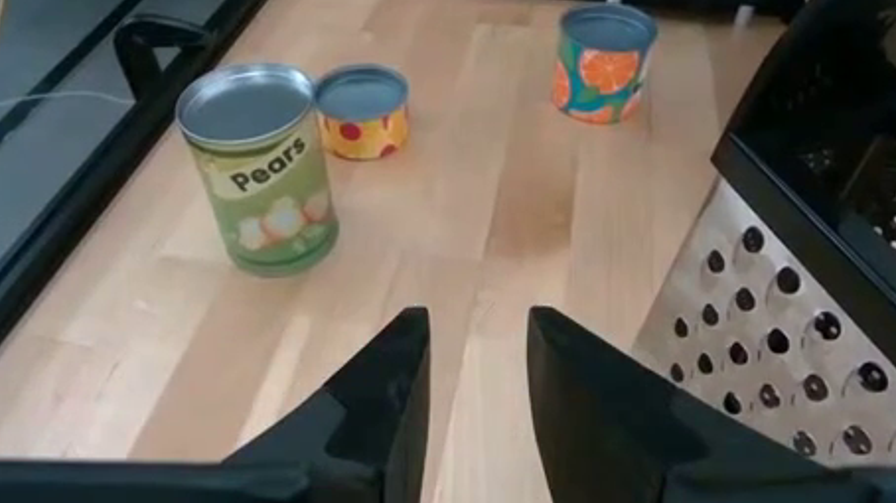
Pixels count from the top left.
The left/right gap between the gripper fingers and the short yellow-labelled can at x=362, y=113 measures 0.046 m to the left.
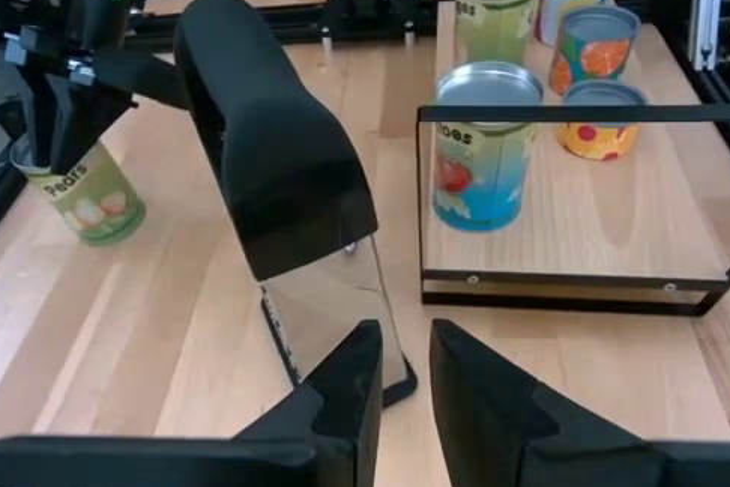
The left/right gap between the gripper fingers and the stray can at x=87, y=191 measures 0.240 m to the left.
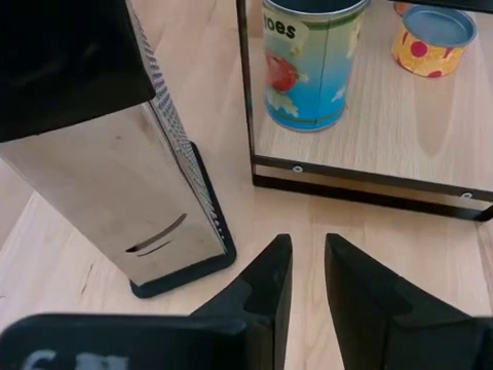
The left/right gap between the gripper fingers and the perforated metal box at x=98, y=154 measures 0.072 m to the left.
